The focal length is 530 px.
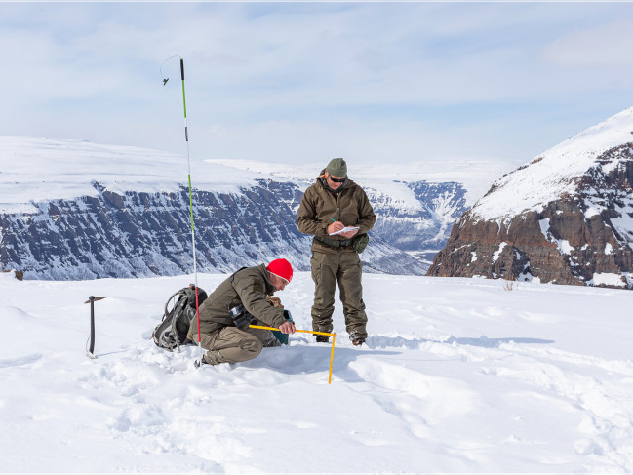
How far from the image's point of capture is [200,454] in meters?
4.64

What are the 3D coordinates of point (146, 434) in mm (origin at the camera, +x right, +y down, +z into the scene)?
(-1599, 1859, 5007)

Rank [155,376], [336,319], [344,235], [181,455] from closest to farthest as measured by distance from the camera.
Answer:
[181,455]
[155,376]
[344,235]
[336,319]

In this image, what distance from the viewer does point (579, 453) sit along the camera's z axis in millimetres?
4695

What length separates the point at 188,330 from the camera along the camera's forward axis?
25.7 ft

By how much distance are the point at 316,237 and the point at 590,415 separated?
4.61 m

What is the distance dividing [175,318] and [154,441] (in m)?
3.08

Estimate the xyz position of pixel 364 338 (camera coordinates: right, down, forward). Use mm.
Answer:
(779, 1651, 8554)

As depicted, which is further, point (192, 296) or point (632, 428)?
point (192, 296)

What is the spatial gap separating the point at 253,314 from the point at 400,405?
2125 millimetres

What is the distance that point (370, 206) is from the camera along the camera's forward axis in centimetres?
843

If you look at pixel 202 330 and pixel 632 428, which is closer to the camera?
pixel 632 428

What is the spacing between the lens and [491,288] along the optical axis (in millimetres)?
17214

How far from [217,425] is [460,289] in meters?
12.8

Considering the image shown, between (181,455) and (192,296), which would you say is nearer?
(181,455)

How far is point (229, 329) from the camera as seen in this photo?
697 centimetres

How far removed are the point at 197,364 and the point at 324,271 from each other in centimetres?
250

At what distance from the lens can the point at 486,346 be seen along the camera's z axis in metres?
8.92

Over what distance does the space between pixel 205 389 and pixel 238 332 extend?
919mm

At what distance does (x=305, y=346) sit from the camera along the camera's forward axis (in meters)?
8.06

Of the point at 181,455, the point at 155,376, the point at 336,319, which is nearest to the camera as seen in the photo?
the point at 181,455

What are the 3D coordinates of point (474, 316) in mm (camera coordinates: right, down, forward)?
(3614, 1809, 11965)

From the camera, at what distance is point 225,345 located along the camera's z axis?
692cm
